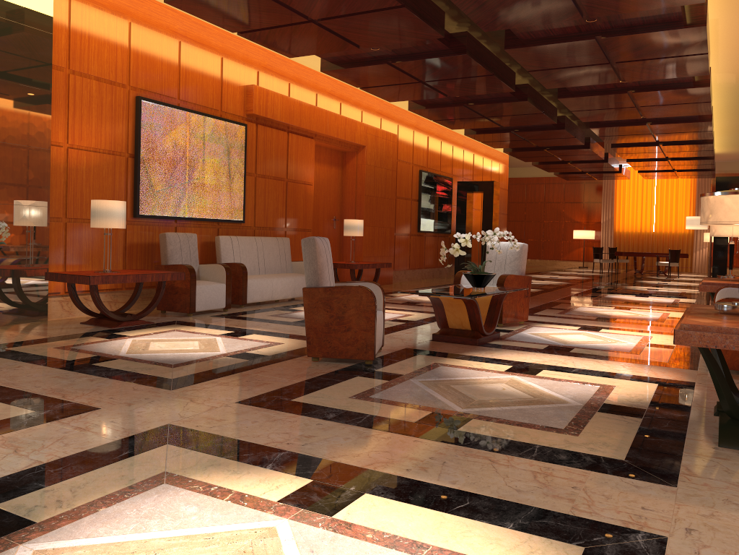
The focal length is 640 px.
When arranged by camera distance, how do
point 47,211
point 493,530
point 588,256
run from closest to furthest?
point 493,530 → point 47,211 → point 588,256

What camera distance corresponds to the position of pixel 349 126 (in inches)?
464

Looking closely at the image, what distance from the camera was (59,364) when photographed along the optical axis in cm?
457

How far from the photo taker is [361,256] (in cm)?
1241

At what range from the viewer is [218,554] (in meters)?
1.93

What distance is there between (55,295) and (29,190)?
46.0 inches

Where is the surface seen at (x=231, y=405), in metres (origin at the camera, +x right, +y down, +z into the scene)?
(-0.78, 0.87, 3.61)

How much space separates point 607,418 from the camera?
358 centimetres

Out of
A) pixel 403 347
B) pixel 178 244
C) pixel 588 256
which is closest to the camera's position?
pixel 403 347

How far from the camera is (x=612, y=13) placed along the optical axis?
6.40 m

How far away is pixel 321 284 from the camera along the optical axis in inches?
197

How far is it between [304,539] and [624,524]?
1.11 metres

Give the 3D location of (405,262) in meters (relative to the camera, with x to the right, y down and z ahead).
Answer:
(0.82, 0.24, 14.46)

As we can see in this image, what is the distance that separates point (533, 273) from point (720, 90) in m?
8.27

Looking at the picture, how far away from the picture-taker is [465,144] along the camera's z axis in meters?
17.6

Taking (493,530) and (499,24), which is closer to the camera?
(493,530)

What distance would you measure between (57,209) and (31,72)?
4.60 ft

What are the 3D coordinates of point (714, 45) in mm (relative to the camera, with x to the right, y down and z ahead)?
(5481, -3277, 10150)

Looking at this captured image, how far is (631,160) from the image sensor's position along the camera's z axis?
17794 millimetres

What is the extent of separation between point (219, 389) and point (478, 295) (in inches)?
99.1

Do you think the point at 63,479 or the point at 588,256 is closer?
the point at 63,479

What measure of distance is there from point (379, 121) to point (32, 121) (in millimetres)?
7662

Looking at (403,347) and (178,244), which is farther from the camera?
(178,244)
